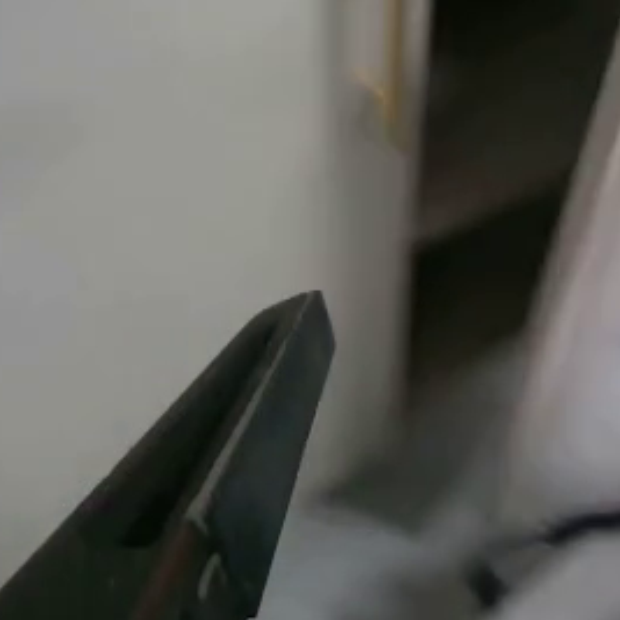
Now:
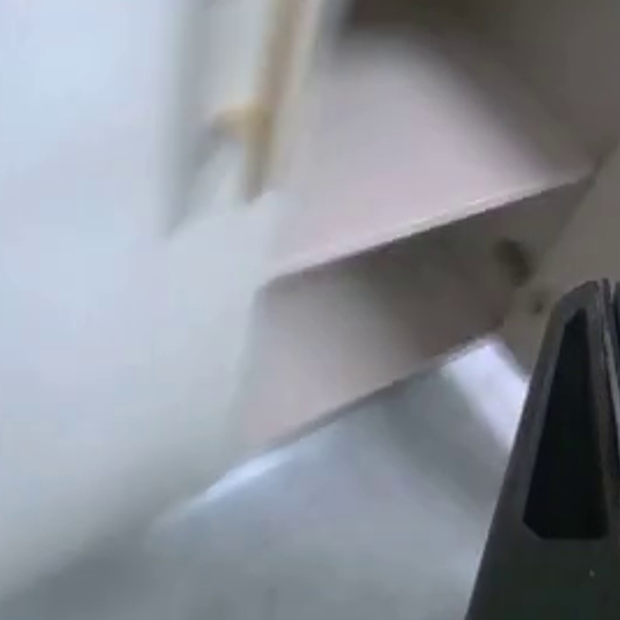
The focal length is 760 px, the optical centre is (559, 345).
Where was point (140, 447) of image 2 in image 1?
[328, 400]
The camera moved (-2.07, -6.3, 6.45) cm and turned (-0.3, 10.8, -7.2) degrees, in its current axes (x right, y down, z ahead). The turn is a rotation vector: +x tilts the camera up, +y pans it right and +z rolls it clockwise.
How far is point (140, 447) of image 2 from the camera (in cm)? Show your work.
Match in image 1: (328, 400)
Lens distortion: small
Corrected for the turn = (328, 400) rotated by (0.3, -10.8, 7.2) degrees = (155, 359)
Parallax in y = 359 − 447 = -88 px
Pixels from centre = 359 − 345 = 14 px
Depth = (focal length × move down − pixels from centre × move ahead) ÷ parallax = (760 × (-6.3) − 14 × 6.45) ÷ (-88) = (-4788 − 90.3) ÷ (-88) = -4878.3 ÷ (-88) = 55.4 cm
